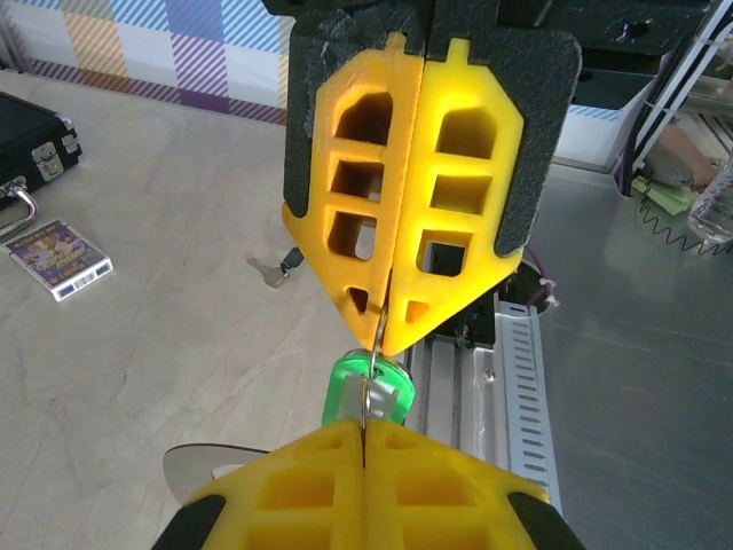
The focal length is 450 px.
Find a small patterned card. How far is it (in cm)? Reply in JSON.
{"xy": [52, 252], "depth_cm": 44.1}
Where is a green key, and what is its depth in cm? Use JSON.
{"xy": [391, 389], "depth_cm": 10.3}
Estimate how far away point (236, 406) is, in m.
0.38
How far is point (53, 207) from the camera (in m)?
0.51
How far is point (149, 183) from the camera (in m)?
0.56
